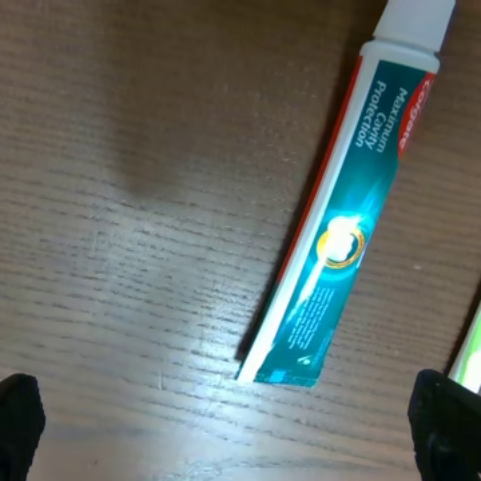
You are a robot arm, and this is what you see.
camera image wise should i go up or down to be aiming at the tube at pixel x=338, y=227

up

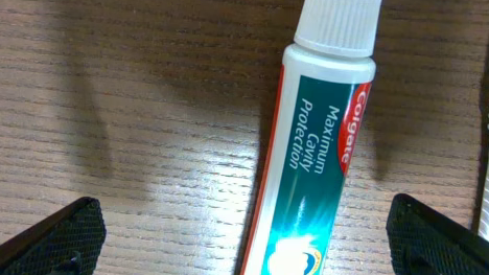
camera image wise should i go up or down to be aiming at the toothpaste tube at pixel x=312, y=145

up

